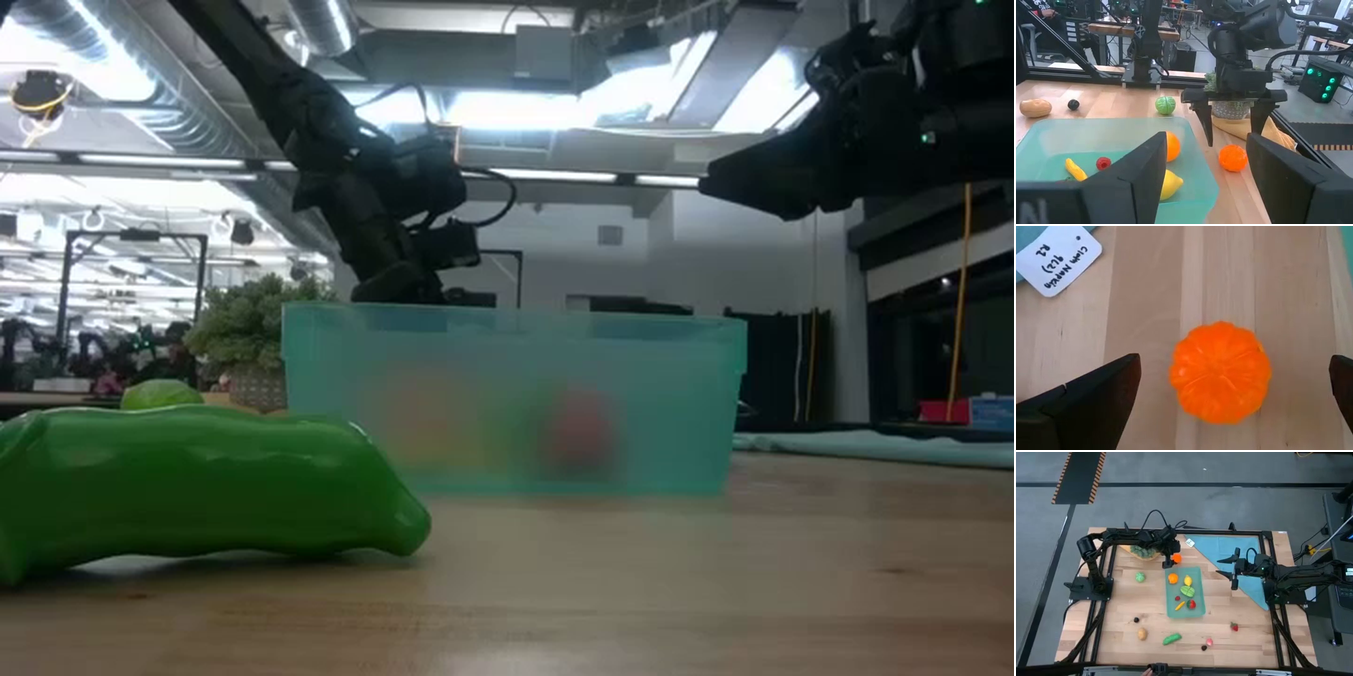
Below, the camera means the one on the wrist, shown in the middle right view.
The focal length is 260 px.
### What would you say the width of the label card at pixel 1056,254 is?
About 4.9 centimeters

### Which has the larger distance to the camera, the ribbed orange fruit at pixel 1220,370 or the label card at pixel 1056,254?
The label card

